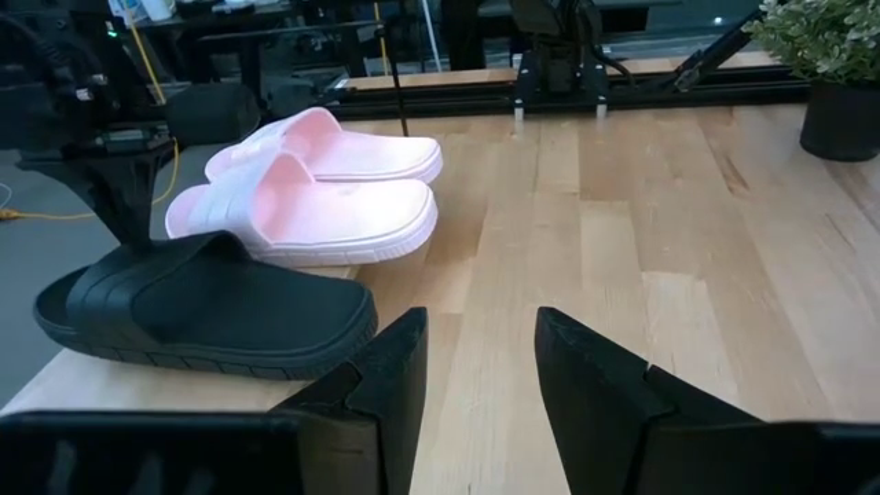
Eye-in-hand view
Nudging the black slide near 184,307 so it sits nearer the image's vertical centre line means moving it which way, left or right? right
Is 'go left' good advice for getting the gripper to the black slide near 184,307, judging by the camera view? yes
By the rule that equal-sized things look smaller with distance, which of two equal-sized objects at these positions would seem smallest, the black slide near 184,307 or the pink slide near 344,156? the pink slide
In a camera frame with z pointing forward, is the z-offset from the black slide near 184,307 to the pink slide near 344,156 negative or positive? positive
